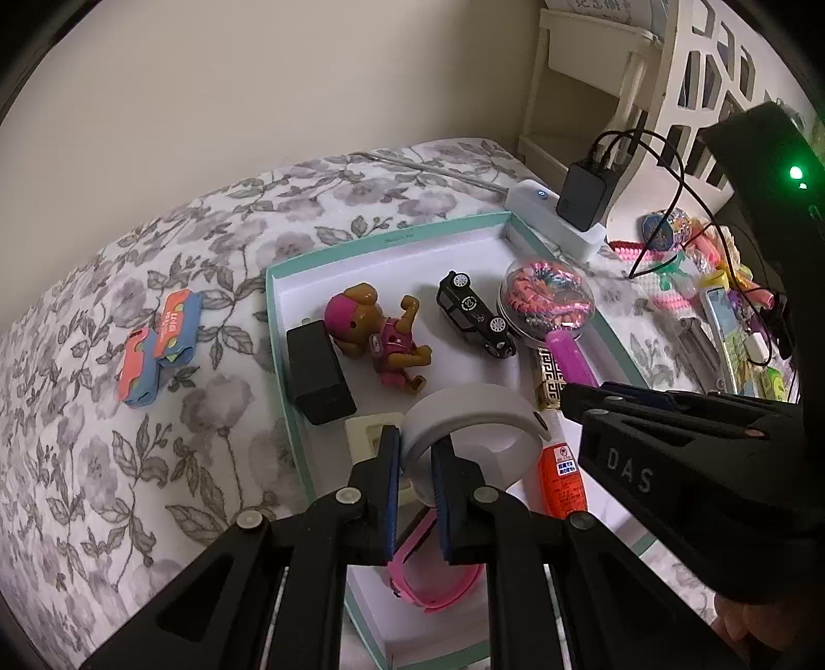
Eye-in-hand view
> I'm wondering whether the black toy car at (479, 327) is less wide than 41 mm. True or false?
true
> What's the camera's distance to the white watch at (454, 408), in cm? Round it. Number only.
11
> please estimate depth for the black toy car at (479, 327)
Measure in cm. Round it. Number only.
20
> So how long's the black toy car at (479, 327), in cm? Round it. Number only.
7
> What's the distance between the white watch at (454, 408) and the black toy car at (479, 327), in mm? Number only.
105
